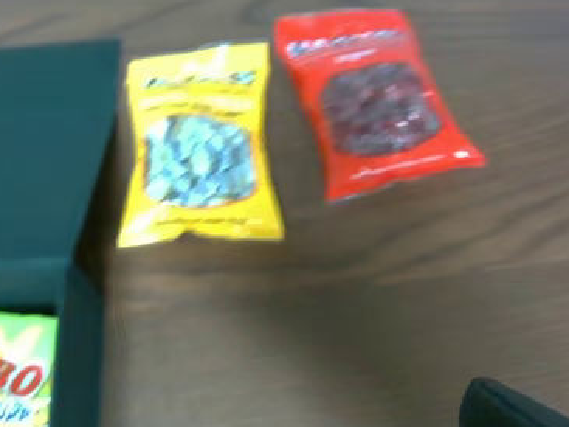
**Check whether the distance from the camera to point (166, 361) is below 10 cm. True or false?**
false

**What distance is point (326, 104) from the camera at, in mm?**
389

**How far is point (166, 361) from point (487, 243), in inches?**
9.3

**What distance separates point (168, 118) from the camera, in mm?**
367

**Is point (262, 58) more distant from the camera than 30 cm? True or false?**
true

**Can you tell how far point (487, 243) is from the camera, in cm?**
37.6

